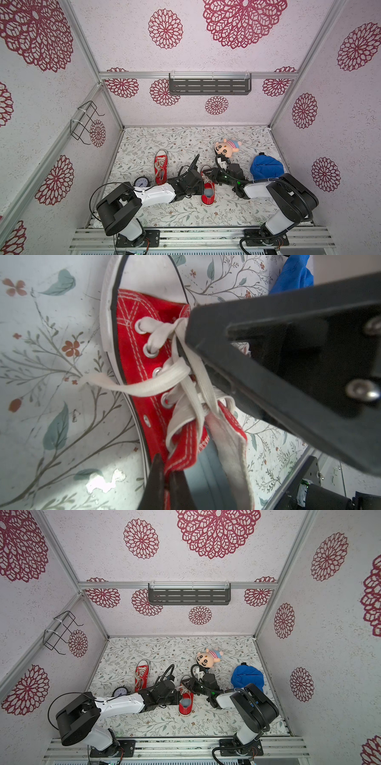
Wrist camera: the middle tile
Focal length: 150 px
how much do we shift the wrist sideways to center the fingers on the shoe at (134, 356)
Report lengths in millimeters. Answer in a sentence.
To be in line with the shoe at (134, 356), the fingertips should slide 24 millimeters left.
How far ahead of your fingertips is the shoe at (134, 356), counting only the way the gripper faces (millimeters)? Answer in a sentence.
Depth-wise, along the approach, the shoe at (134, 356) lies in front of the fingers by 29 millimeters.
